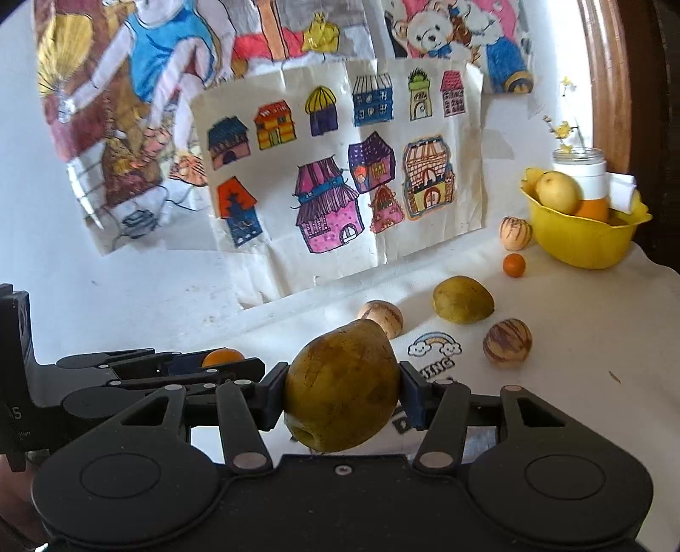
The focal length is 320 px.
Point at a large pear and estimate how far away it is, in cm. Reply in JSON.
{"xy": [342, 391], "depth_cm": 10.9}
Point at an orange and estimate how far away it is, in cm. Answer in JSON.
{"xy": [223, 357], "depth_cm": 22.3}
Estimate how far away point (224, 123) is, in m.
0.267
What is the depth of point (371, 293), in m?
0.428
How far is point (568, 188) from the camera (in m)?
0.300
